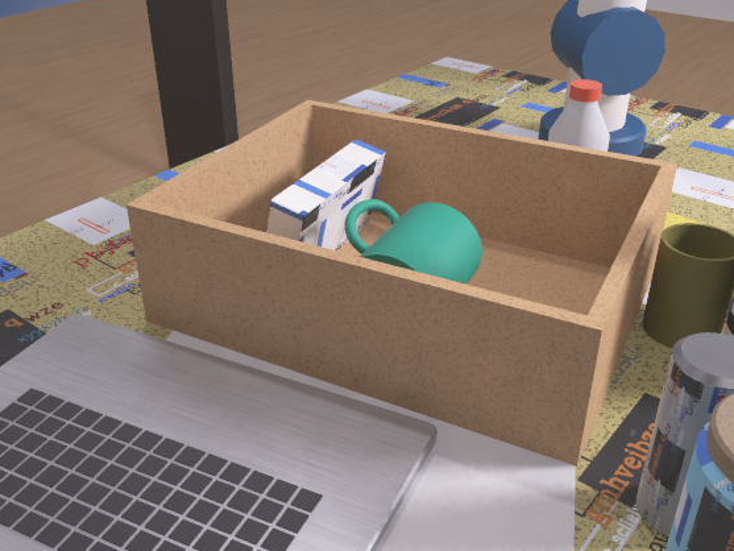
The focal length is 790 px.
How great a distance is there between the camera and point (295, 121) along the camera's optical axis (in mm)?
861

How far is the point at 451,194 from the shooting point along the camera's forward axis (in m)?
0.854

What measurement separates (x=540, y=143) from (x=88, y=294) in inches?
18.44

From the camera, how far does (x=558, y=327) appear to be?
20.78 inches

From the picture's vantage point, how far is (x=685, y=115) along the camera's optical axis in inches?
47.02

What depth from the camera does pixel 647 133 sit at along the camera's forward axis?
1131 mm

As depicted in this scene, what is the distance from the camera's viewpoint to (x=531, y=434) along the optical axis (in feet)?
1.907

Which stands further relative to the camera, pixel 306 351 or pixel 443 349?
pixel 306 351

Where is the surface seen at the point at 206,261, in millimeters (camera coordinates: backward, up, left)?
(-656, 11, 133)

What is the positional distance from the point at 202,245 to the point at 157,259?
5.8cm

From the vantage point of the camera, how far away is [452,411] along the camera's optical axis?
0.607 meters

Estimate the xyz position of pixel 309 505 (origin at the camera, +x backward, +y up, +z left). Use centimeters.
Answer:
(-52.7, -15.3, 3.9)

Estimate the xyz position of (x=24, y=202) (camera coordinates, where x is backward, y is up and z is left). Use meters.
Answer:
(-2.588, 0.240, 1.126)

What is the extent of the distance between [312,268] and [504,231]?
12.12 inches

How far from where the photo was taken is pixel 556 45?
105.0cm

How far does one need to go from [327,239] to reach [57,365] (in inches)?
11.06

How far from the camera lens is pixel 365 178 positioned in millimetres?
819

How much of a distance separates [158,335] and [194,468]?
190 millimetres

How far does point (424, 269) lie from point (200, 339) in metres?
0.212
